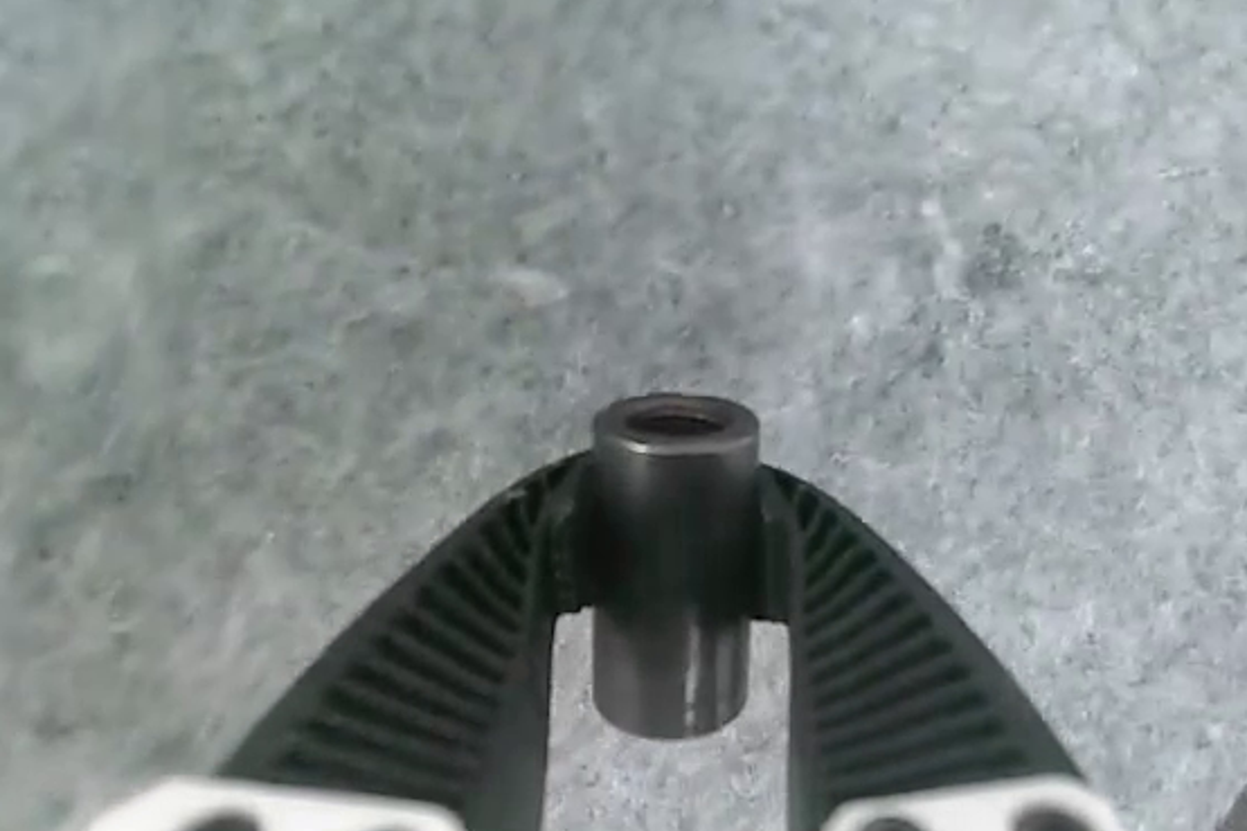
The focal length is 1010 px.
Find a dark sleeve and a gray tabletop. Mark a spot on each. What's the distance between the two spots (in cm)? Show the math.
Dark sleeve: at (671, 640), depth ~ 11.8 cm
Gray tabletop: at (336, 55), depth ~ 14.7 cm
Difference in the image plane ~ 9.1 cm
Depth difference = 14.7 - 11.8 = 2.9 cm
Total distance = sqrt(difference in the image plane**2 + depth difference**2) = sqrt(9.1**2 + 2.9**2) = 9.6 cm
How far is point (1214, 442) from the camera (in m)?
0.187
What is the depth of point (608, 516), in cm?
11.7
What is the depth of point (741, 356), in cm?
16.3
